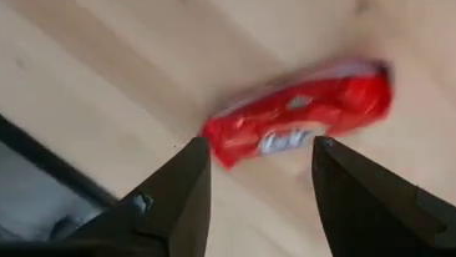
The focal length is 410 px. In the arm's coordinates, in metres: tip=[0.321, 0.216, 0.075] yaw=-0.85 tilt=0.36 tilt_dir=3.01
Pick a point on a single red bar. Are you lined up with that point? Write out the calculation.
Single red bar: pixel (298, 112)
Spot straight below the gripper: (308, 38)
Gap right in the image ≈ 0.000 m
Gap up in the image ≈ -0.025 m
Image right, in the arm's axes = (cos(yaw), sin(yaw)) = (cos(-0.85), sin(-0.85)) = (0.660, -0.751)
Image up, in the arm's axes = (-sin(yaw), cos(yaw)) = (0.751, 0.660)
Move = gap right × image right + gap up × image up = 0.000 × (0.660, -0.751) + (-0.025) × (0.751, 0.660) = (-0.019, -0.017) m
Goal = tip + move = (0.321, 0.216) + (-0.019, -0.017) = (0.302, 0.199) m
Distance to move = √((-0.019)² + (-0.017)²) = 0.025 m
Lined up (within 0.02 m)? 0.025 ≥ 0.02, so no
